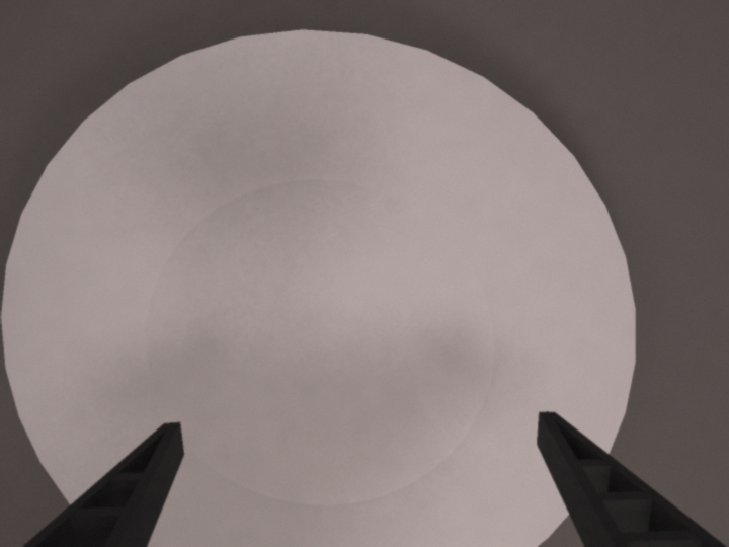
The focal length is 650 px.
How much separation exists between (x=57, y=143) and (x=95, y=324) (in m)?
0.07

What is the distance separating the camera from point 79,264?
10.30 inches

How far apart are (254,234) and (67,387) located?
0.343 ft

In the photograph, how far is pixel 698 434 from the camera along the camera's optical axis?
29.0cm

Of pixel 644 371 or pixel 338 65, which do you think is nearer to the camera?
pixel 338 65

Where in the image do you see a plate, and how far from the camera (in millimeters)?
(319,298), 272 millimeters

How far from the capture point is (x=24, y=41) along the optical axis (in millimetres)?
250

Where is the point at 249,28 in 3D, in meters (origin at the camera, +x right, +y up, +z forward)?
(-0.044, 0.093, 0.247)

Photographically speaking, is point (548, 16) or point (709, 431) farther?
point (709, 431)

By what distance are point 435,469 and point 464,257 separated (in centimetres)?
9.9

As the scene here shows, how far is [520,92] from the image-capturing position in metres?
0.25

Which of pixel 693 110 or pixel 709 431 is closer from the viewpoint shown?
pixel 693 110

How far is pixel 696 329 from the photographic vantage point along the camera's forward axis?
0.907ft

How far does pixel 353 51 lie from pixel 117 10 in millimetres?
93

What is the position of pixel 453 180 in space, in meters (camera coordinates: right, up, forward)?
(0.034, 0.036, 0.252)

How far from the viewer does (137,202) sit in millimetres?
256

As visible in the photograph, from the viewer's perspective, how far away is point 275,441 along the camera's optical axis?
0.29 meters

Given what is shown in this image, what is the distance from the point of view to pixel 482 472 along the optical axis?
0.29m
